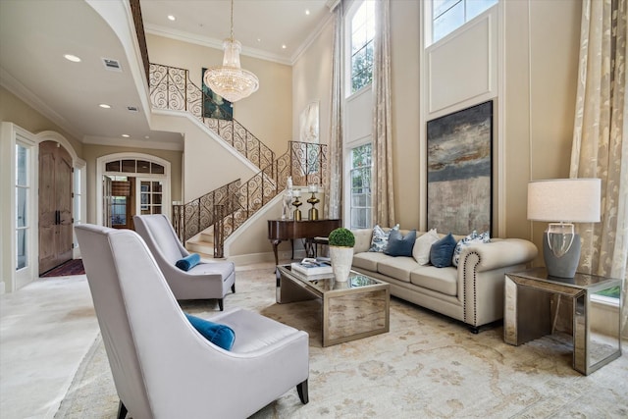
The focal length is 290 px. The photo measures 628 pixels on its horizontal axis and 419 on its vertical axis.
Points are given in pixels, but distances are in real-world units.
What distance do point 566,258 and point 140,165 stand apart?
8.94 m

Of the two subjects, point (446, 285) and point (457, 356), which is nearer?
point (457, 356)

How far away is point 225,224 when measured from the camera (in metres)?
6.68

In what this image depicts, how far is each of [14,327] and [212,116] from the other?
6.50m

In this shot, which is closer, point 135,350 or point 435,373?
point 135,350

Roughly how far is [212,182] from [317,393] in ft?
20.6

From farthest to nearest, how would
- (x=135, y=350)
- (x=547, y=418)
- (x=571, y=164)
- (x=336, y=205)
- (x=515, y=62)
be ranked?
(x=336, y=205), (x=515, y=62), (x=571, y=164), (x=547, y=418), (x=135, y=350)

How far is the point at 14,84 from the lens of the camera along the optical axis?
13.0 feet

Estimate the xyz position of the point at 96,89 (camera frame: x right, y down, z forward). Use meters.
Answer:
(-3.13, -1.72, 4.21)

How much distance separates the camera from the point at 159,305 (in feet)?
3.36

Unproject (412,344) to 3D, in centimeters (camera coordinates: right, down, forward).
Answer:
(81, 111, 240)

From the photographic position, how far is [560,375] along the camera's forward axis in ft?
6.42

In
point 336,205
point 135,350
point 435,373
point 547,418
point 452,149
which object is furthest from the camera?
point 336,205

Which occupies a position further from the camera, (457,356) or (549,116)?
(549,116)

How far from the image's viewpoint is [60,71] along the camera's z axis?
3562 millimetres

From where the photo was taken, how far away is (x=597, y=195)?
7.05 feet

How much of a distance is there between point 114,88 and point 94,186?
14.2 ft

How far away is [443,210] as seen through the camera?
4.02m

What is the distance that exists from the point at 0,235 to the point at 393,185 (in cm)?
564

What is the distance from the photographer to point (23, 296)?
12.5 feet

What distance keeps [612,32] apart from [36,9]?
4.81 metres

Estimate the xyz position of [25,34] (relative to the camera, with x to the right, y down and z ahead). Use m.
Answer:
(-2.74, -1.65, 2.77)

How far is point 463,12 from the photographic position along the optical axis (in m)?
3.85
